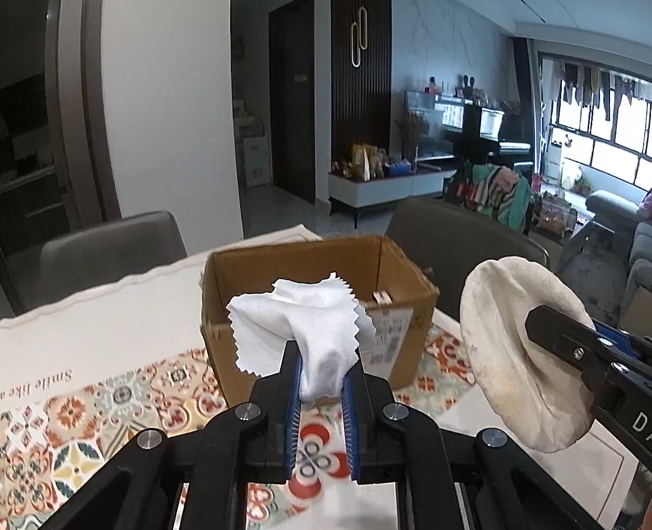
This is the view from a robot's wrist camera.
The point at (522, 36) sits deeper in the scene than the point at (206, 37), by 190 cm.
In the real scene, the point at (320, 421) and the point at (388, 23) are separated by 308 cm, point to point.
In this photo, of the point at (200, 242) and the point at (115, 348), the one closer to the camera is the point at (115, 348).
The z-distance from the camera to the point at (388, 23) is 226 cm.
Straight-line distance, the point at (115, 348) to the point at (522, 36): 515 cm.
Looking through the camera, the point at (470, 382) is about 38 cm away.
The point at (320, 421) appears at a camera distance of 34 cm.
